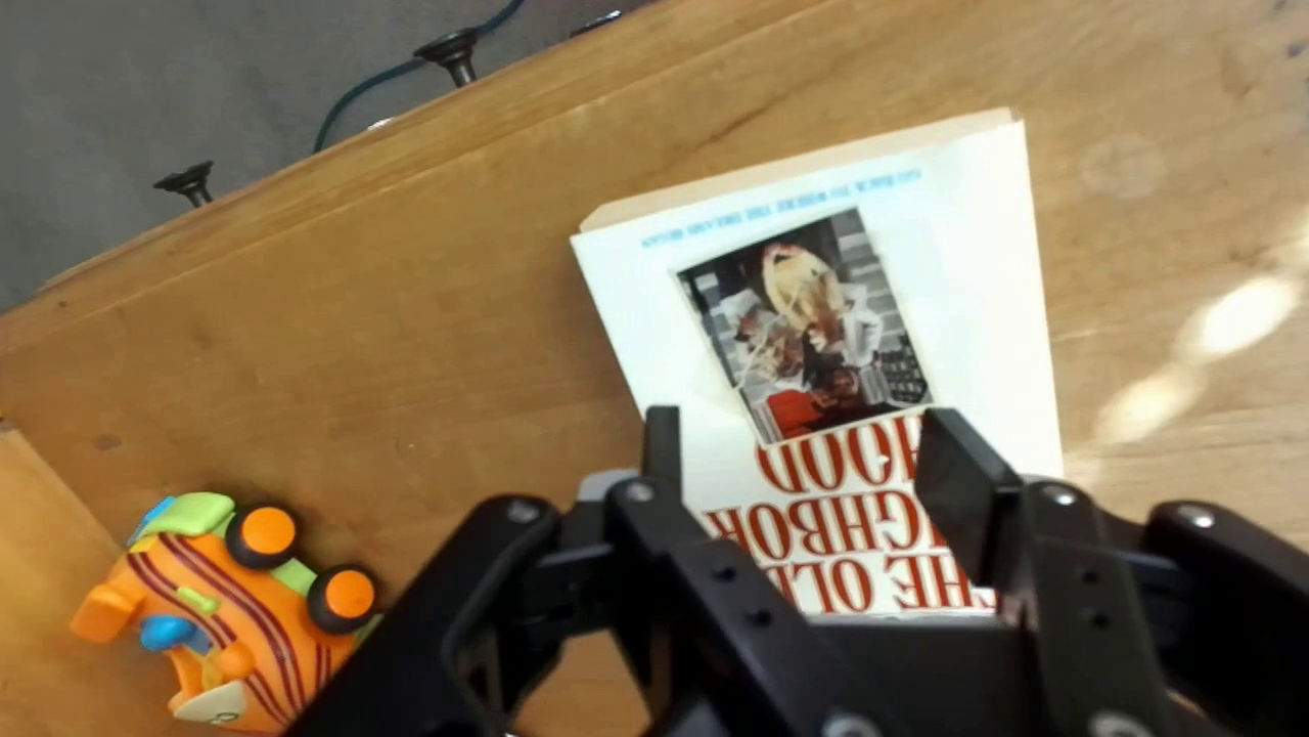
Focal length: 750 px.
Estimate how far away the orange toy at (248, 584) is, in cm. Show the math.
Real size ≈ 8.8 cm
Endpoints: (177, 680), (296, 521)
Apparent size = √((296 − 177)² + (680 − 521)²) = 199 px
Distance from the camera = focal length × real size ÷ apparent size = 750 × 8.8 ÷ 199 = 33.2 cm
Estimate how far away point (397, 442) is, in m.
0.288
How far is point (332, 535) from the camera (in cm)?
33.4
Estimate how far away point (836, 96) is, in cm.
17.8
